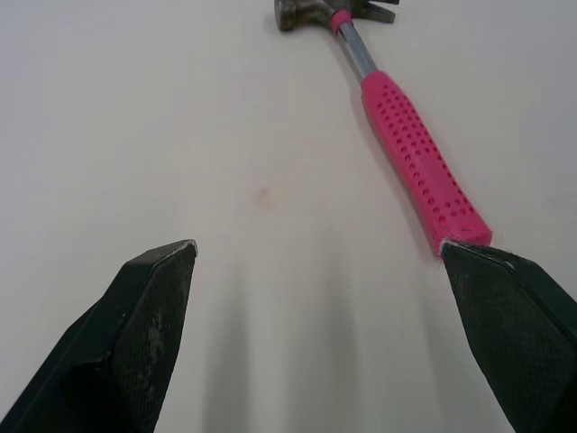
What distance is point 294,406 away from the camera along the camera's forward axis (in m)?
0.128

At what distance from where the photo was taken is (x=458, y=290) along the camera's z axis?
9.3 cm

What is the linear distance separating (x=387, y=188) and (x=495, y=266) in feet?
0.316

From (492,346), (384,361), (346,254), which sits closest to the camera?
(492,346)

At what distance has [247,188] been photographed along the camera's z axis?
0.169 metres

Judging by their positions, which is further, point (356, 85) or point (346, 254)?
point (356, 85)

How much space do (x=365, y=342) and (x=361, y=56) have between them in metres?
0.151

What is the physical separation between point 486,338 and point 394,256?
0.075 m

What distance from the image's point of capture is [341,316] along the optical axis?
142mm

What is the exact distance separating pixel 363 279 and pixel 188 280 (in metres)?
0.079

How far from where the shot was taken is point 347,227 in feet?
0.525

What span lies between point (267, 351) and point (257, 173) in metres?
0.081

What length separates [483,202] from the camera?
166 millimetres

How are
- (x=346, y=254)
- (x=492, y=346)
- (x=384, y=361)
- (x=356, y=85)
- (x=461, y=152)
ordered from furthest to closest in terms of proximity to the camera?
(x=356, y=85)
(x=461, y=152)
(x=346, y=254)
(x=384, y=361)
(x=492, y=346)

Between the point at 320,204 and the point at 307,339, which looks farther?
the point at 320,204

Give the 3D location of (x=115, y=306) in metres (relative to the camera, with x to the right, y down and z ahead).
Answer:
(-0.032, 0.016, 0.063)

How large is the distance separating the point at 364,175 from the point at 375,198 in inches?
0.54

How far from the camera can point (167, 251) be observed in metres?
0.086

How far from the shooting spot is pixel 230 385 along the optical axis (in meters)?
0.131

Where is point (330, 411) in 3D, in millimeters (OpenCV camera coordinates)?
(13, 69, 127)

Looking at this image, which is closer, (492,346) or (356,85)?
(492,346)

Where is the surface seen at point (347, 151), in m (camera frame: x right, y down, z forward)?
(0.027, -0.034, 0.179)

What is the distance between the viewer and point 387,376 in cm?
13.1
